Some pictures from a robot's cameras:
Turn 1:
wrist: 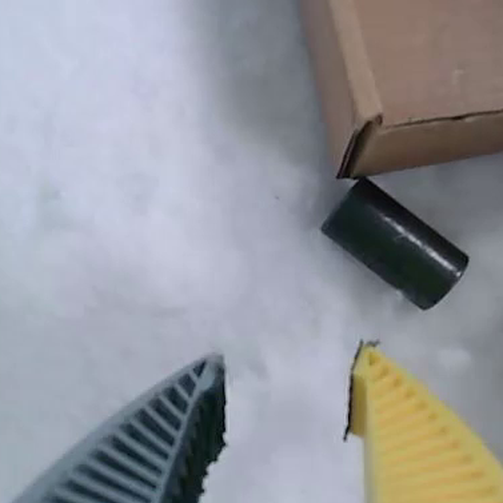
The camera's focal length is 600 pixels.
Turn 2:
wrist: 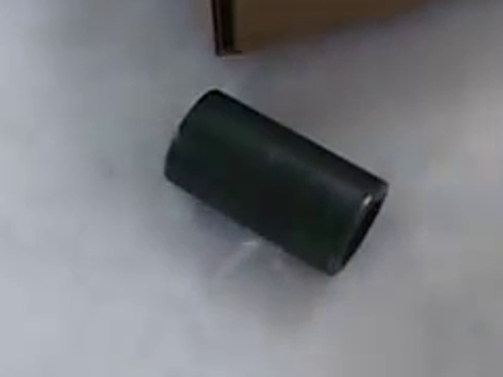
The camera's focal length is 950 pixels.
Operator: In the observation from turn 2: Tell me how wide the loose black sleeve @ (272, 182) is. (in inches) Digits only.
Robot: 0.7
